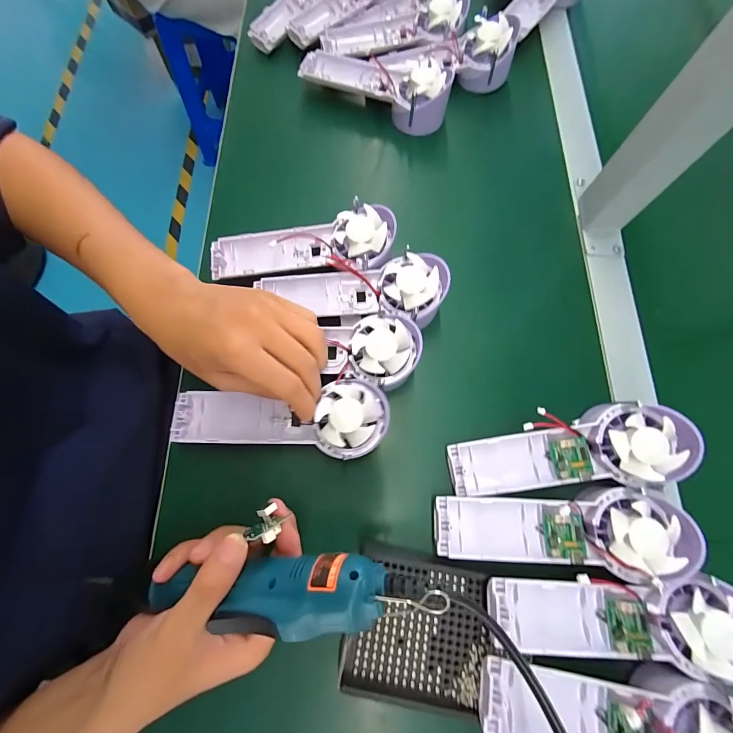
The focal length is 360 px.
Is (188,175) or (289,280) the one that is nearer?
(289,280)

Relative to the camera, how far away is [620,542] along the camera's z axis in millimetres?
258

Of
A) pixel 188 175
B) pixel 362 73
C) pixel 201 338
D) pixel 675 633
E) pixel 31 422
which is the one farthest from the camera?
pixel 188 175

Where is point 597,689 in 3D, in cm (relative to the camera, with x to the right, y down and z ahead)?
(15.8, 22.1, 25.5)

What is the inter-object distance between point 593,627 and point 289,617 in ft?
0.705

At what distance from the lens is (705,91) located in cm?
25.3

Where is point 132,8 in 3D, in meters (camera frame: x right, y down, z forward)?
(-0.751, -1.150, 1.093)

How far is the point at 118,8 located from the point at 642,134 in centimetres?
168.4

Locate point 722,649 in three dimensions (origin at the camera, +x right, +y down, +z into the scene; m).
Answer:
(0.229, 0.182, 0.239)

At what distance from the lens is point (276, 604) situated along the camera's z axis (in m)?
0.206

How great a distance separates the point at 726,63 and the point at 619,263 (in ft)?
0.549

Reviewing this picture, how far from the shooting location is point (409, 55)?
412 millimetres

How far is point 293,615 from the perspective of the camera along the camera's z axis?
0.199 meters

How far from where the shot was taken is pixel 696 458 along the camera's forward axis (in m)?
0.262

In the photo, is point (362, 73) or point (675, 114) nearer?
point (675, 114)

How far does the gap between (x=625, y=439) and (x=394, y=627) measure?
0.735 feet

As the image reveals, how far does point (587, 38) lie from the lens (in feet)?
3.890

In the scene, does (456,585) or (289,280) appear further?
(289,280)

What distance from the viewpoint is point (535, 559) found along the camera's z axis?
0.885 feet

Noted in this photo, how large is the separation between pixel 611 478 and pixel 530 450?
60 millimetres

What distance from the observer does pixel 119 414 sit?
1.147 feet

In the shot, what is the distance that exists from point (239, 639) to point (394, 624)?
0.370ft

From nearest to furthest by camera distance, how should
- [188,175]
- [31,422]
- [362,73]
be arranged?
[31,422] → [362,73] → [188,175]
